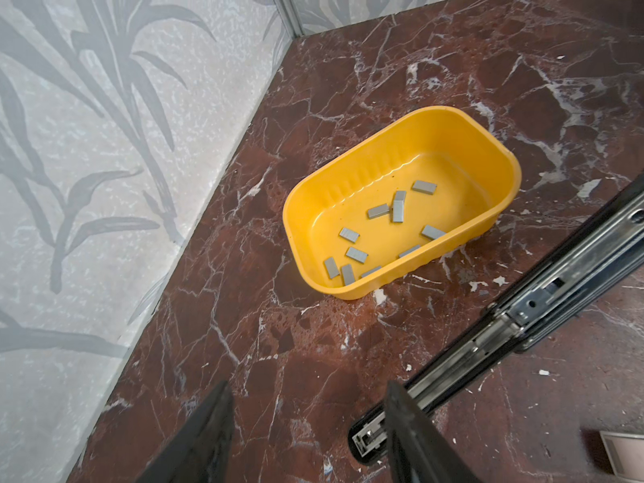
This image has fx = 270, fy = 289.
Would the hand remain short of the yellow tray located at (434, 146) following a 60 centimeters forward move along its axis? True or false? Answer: False.
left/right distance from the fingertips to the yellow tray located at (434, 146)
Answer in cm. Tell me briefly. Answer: From here, 17.6 centimeters to the right.
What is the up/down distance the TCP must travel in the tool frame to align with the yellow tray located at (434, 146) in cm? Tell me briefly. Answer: Nudge it 2.9 centimeters up.
